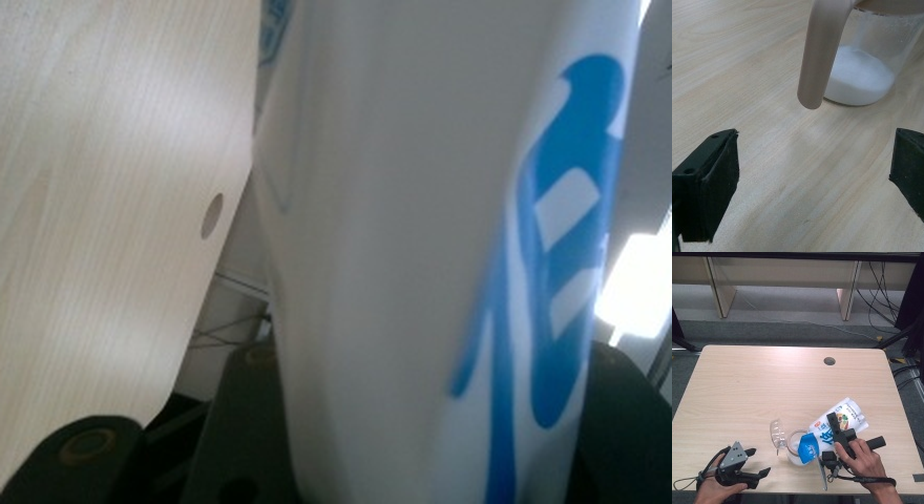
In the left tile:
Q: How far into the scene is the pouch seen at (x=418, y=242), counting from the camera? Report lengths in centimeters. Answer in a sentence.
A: Along the camera's viewing axis, the pouch seen at (x=418, y=242) is 5.6 cm out.
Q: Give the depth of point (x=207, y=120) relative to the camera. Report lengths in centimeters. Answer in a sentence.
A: Point (x=207, y=120) appears at a camera distance of 34.9 cm.
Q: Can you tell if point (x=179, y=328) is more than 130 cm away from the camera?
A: Nope.
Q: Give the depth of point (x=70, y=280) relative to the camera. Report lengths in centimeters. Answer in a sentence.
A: Looking through the camera, point (x=70, y=280) is about 25.6 cm away.
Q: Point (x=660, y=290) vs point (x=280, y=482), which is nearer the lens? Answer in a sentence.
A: Comparing point (x=660, y=290) and point (x=280, y=482), the smaller distance from the camera belongs to point (x=280, y=482).
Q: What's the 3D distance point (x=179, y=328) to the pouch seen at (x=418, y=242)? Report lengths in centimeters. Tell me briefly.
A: Straight-line distance, point (x=179, y=328) to the pouch seen at (x=418, y=242): 50.2 cm.
